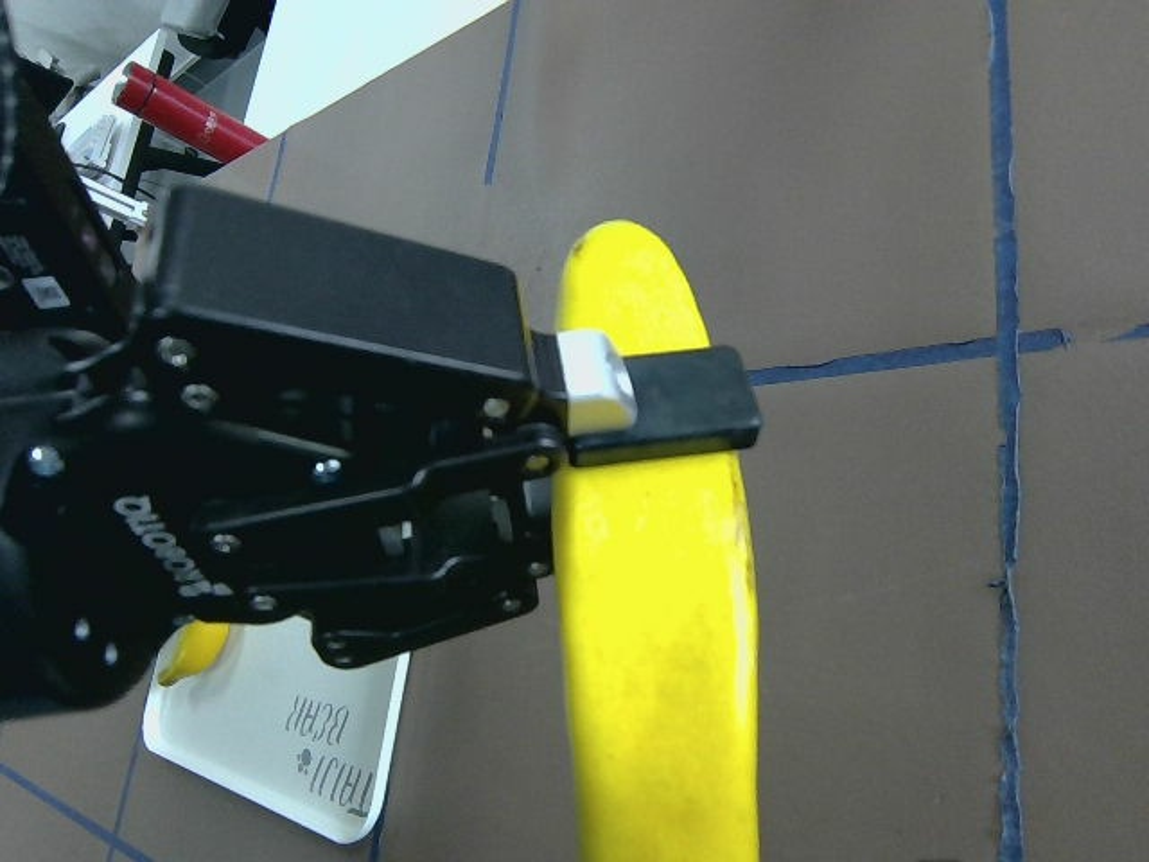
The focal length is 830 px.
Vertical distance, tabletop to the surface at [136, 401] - 14 in.
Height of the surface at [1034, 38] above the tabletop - 0 in.
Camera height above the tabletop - 16 in.
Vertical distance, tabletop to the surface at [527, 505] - 11 in.
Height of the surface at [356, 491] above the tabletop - 12 in.
